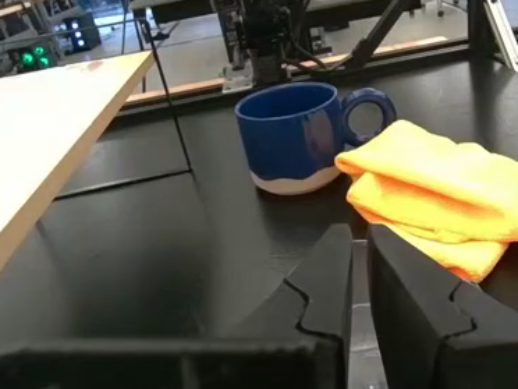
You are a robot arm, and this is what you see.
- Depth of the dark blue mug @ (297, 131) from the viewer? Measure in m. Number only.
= 0.417
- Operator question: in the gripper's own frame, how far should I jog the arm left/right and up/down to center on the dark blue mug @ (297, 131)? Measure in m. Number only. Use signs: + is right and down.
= (-0.031, 0.055)
